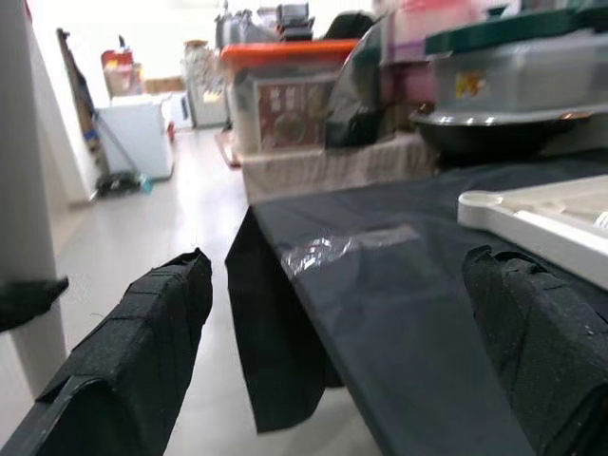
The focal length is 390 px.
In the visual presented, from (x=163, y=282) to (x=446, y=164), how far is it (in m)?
0.948

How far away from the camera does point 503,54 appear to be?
0.773 m

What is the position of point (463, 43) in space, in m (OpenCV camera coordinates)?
(0.336, -0.386, 0.824)

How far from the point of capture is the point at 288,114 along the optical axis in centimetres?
106.0

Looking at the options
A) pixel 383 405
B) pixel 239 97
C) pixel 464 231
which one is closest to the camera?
pixel 383 405

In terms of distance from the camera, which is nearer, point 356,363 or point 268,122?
point 356,363

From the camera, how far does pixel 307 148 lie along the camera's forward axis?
1.101m

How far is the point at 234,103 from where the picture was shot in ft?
3.470

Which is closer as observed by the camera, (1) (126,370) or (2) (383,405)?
(1) (126,370)

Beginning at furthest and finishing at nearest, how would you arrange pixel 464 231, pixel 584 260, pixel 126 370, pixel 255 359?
pixel 255 359 > pixel 464 231 > pixel 584 260 > pixel 126 370

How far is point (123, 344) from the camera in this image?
66 millimetres

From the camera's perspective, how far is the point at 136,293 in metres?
0.082

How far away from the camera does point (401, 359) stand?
29.7cm

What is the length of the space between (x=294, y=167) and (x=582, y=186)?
677 mm

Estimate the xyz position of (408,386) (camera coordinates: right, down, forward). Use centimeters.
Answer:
(7.3, 11.4, 27.3)

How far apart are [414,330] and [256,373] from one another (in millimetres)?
571

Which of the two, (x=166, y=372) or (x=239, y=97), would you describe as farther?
(x=239, y=97)

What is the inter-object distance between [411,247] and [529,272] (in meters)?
0.396

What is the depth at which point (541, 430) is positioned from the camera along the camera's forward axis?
2.83 inches

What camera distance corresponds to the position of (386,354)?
0.303 m

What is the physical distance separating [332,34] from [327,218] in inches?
32.09

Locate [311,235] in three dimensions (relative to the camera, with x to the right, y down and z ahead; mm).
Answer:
(8, 15, 531)

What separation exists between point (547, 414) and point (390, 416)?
0.202 m
